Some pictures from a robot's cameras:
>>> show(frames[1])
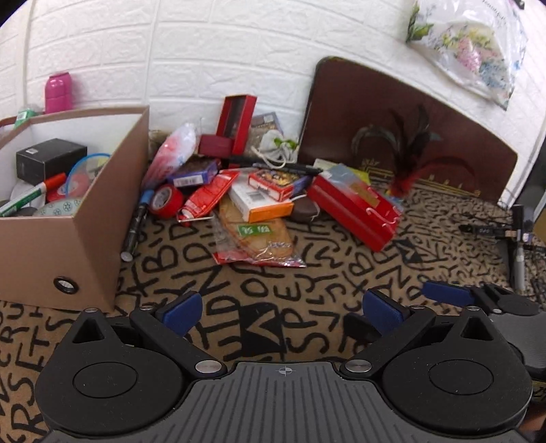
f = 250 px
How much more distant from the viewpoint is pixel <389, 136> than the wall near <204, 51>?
Around 8.7 cm, I think.

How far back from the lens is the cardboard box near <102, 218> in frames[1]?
Estimated at 18.5 cm.

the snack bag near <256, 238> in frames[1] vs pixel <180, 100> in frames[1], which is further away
Pixel <180, 100> in frames[1] is further.

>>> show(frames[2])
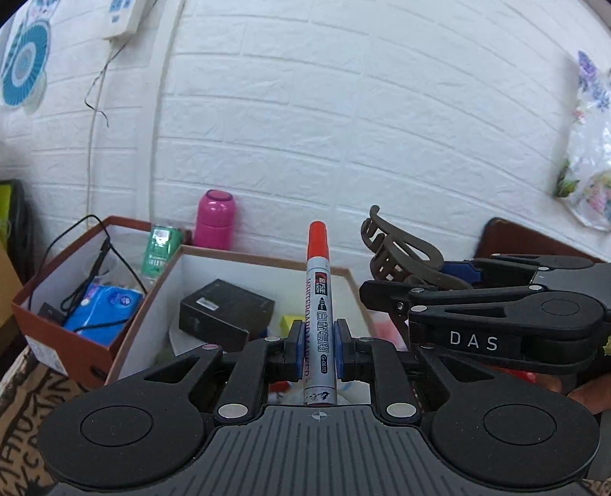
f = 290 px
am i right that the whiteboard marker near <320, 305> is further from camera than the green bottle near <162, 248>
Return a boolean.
false

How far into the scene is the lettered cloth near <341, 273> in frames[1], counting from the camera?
The depth is 31.8 cm.

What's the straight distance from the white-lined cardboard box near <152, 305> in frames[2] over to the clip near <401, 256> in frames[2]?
Around 27.5 cm.

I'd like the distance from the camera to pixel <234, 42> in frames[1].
It's roughly 36.5 cm from the lens.

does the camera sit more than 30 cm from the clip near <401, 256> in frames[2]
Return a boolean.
false

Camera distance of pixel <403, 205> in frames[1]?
It's roughly 49.9 cm from the lens.

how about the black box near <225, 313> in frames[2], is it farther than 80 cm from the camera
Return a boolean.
false

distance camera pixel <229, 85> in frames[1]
Close to 42.0 cm.

